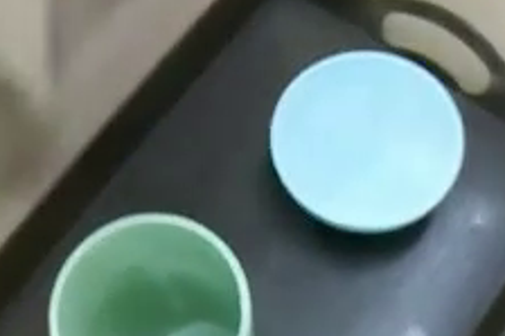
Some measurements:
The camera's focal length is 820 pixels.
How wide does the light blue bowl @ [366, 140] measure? It's about 11.3 centimetres across.
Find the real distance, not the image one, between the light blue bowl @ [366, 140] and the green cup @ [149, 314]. 16.1 centimetres
